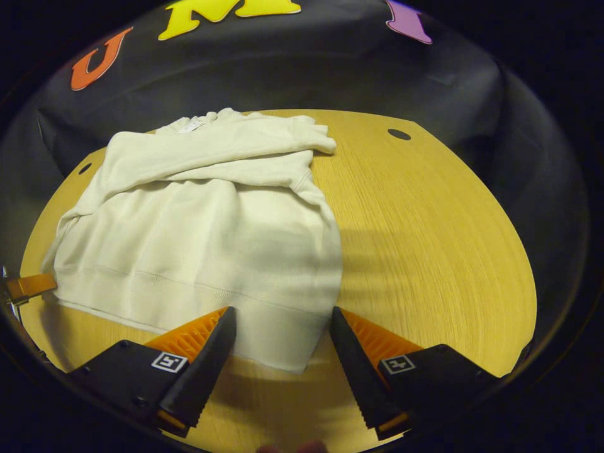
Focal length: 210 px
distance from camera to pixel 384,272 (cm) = 17.2
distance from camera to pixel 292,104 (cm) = 44.5
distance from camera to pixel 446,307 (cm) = 14.4
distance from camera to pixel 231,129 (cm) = 32.7
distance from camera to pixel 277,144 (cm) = 27.1
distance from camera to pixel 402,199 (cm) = 23.8
